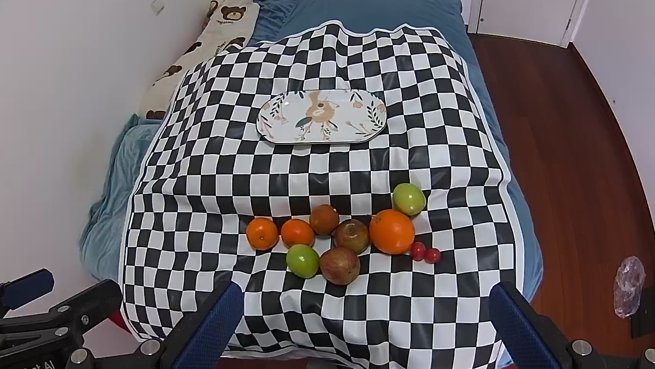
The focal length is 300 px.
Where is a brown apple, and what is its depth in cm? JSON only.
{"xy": [352, 235], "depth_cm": 51.2}
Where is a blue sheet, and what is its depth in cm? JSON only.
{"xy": [421, 4], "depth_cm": 138.7}
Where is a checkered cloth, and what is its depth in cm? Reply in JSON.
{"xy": [416, 320], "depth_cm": 44.1}
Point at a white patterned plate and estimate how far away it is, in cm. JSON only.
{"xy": [336, 115], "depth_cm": 62.7}
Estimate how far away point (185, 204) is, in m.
0.563
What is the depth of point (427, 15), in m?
1.327
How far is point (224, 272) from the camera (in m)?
0.508
